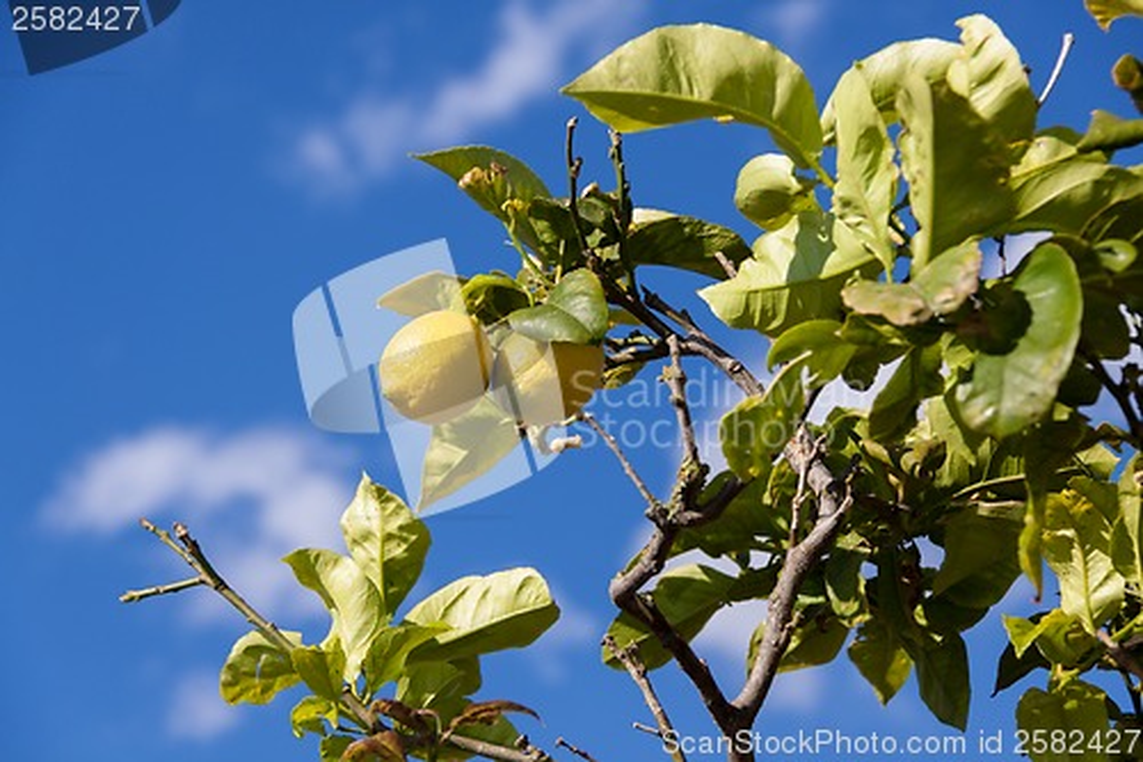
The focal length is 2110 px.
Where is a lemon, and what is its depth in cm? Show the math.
Position in the image: (435, 367)
Edge pixels: (394, 406), (478, 326)
Span in pixels = √((478 − 394)² + (406 − 326)²) = 116 px
Physical span ≈ 7.0 cm
Depth = focal length × physical span ÷ span in pixels = 2110 × 7.0 ÷ 116 = 127.3 cm
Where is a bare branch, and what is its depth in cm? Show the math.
Position in the image: (620, 458)
Edge pixels: (586, 413), (657, 504)
Span in pixels = √((657 − 586)² + (504 − 413)²) = 115 px
Physical span ≈ 6.1 cm
Depth = focal length × physical span ÷ span in pixels = 2110 × 6.1 ÷ 115 = 111.9 cm
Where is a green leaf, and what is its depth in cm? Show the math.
Position in the image: (702, 85)
Edge pixels: (579, 76), (814, 104)
Span in pixels = √((814 − 579)² + (104 − 76)²) = 237 px
Physical span ≈ 12.8 cm
Depth = focal length × physical span ÷ span in pixels = 2110 × 12.8 ÷ 237 = 114.0 cm
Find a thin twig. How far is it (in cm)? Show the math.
Position in the image: (574, 181)
Edge pixels: (568, 120), (584, 255)
Span in pixels = √((584 − 568)² + (255 − 120)²) = 136 px
Physical span ≈ 8.1 cm
Depth = focal length × physical span ÷ span in pixels = 2110 × 8.1 ÷ 136 = 125.7 cm
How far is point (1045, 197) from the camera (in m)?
1.051
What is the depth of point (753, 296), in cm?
116.6
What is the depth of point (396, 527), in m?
1.328
